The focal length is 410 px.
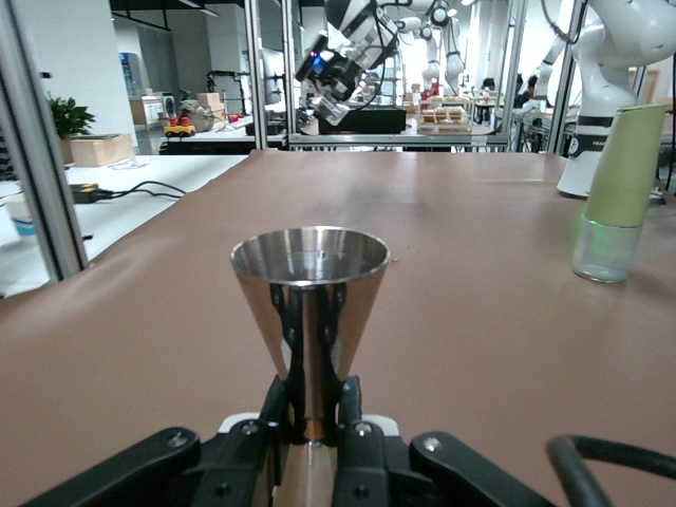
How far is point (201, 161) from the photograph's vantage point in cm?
157.6

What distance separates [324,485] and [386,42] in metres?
0.895

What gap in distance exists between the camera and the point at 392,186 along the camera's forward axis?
3.688 ft

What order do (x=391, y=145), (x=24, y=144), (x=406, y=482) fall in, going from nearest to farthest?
(x=406, y=482), (x=24, y=144), (x=391, y=145)

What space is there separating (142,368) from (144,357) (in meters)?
0.019

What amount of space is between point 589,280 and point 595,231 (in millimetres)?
70

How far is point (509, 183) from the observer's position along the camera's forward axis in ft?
3.780

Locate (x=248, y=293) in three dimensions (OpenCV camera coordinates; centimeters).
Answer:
(-2.5, 0.9, 10.9)

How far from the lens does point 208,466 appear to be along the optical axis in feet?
0.357

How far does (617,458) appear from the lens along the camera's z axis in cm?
27.3

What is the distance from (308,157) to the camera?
155.4cm

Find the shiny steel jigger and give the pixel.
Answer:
[308, 277]

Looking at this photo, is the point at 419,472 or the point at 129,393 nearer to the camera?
the point at 419,472

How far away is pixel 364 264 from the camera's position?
13.1 cm

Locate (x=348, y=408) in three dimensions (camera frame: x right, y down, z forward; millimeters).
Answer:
(2, 51, 138)

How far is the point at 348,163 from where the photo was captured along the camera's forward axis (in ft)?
4.778

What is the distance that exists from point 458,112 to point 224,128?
4.778ft

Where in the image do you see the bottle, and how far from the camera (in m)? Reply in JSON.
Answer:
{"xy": [622, 180], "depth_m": 0.525}
